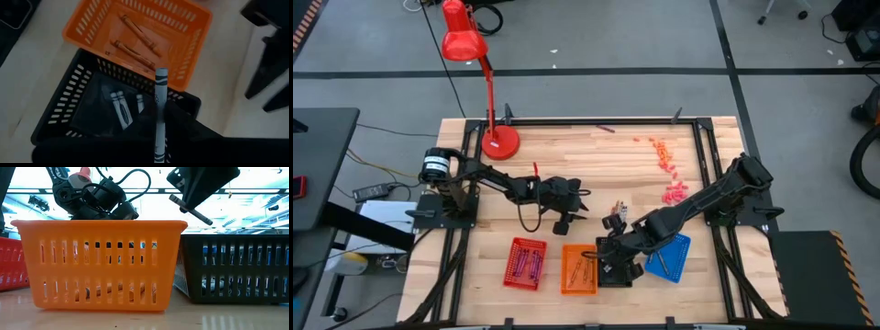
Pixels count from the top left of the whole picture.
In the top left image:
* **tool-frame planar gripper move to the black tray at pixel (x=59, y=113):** 108 millimeters to the left; 34 millimeters down.
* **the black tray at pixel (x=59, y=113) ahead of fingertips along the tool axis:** 45 millimeters.
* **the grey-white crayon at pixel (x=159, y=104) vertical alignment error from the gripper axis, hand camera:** 7 millimeters up.
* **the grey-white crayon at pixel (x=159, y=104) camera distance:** 99 millimeters.
